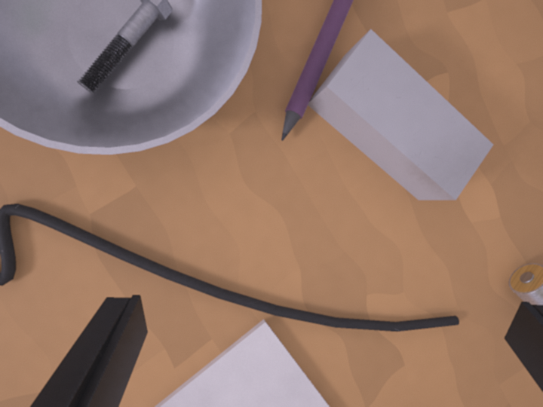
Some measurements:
The camera is separated from the marker at pixel (x=315, y=64) by 21 centimeters.
The estimated depth of the bolt at pixel (x=124, y=41) from the camera is 19 centimeters.
The distance from the camera to the spot at pixel (x=342, y=243) is 23 centimeters.
Measured point to point, the spot at pixel (x=182, y=177) and the block at pixel (x=400, y=121) are 13 centimeters apart.
Measured from the camera, the block at pixel (x=400, y=121) is 20 centimeters away.
In this photo, of the spot at pixel (x=327, y=253) and the spot at pixel (x=50, y=117), the one closer to the camera is the spot at pixel (x=50, y=117).
